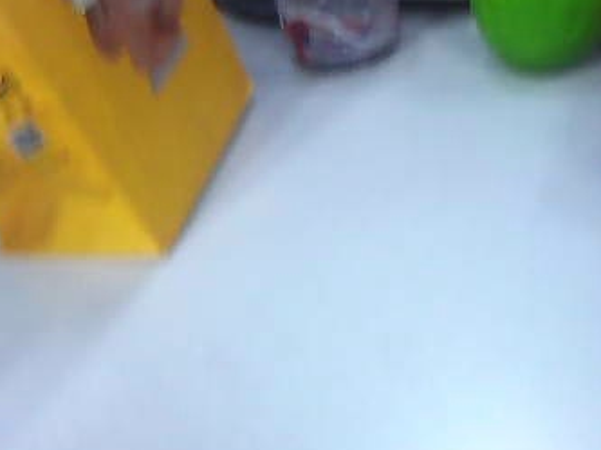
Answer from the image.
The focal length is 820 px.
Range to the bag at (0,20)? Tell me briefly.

Estimated at 32.1 centimetres.

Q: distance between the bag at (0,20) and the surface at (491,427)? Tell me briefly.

Estimated: 23.5 centimetres.

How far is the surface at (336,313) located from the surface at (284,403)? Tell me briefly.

Looks like 4.8 centimetres.

